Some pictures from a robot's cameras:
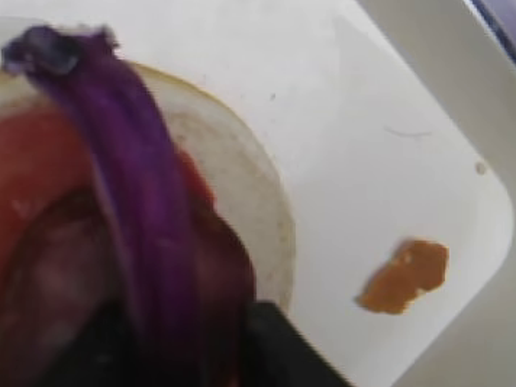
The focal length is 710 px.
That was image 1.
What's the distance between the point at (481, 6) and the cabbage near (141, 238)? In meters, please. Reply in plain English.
Estimated: 0.096 metres.
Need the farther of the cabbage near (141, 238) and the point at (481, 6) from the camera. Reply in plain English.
The point at (481, 6), I'd say.
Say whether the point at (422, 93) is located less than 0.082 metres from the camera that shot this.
No
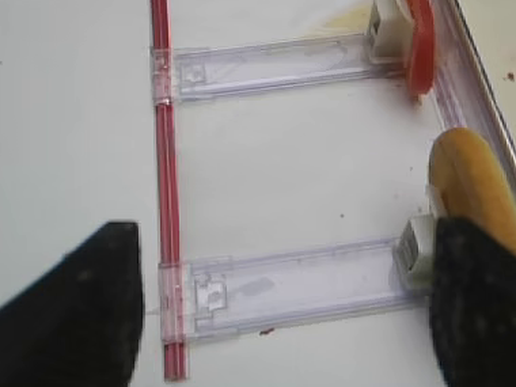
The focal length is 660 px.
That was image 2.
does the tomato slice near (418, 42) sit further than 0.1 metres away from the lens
Yes
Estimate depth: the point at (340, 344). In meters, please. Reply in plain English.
Somewhere near 0.328 metres.
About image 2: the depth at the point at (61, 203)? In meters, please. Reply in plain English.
0.368 metres from the camera.
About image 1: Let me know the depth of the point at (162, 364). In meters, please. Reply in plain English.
It's 0.107 metres away.
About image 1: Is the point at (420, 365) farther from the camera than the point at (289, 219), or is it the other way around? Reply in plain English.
Probably the point at (420, 365).
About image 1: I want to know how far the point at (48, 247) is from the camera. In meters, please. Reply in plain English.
I'd say 0.119 metres.
